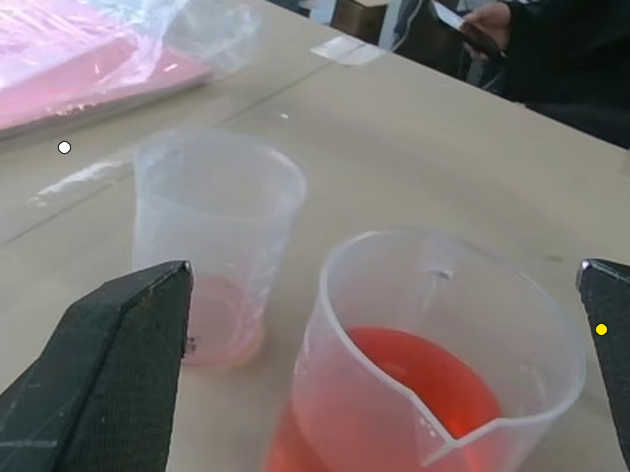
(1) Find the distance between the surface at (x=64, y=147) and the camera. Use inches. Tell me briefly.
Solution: It's 16.5 inches away.
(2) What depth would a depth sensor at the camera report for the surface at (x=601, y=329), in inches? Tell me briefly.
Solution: Around 3.8 inches.
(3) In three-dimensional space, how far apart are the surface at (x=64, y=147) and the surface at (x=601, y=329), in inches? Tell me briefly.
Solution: 15.4 inches or so.
